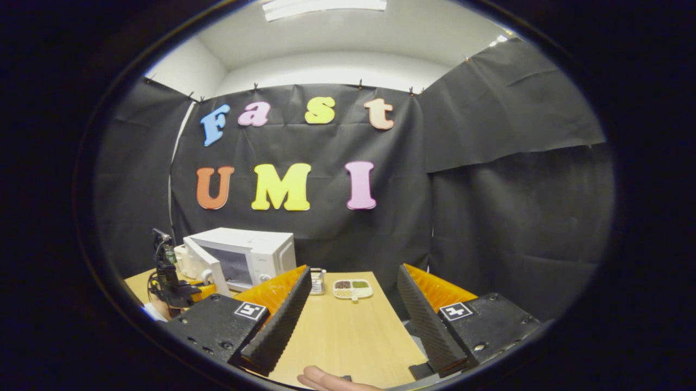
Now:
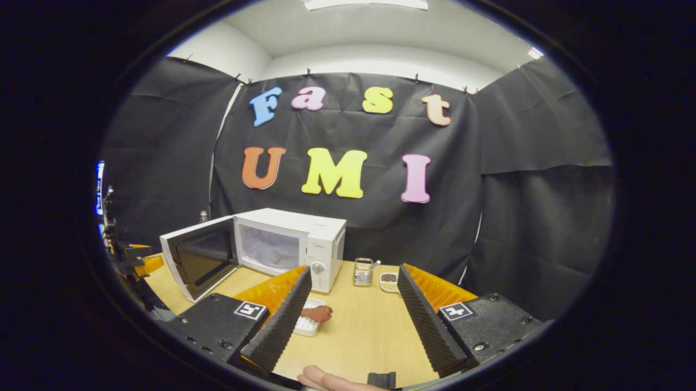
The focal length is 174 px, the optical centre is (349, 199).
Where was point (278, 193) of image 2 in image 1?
[231, 211]
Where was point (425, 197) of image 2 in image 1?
[371, 203]
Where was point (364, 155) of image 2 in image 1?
[308, 167]
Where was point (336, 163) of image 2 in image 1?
[281, 177]
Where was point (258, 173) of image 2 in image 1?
[210, 193]
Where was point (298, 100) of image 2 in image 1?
[244, 117]
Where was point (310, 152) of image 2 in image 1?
[256, 169]
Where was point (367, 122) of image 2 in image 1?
[310, 134]
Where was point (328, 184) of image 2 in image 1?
[275, 199]
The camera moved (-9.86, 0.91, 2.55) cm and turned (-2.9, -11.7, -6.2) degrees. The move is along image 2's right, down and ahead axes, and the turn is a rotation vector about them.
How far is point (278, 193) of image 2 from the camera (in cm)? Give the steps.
Match in image 1: (231, 211)
Lens distortion: too large to triangulate
Depth by eye ≈ 94.3 cm
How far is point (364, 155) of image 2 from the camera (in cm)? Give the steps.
Match in image 1: (308, 167)
Lens distortion: too large to triangulate
Depth by eye ≈ 92.0 cm
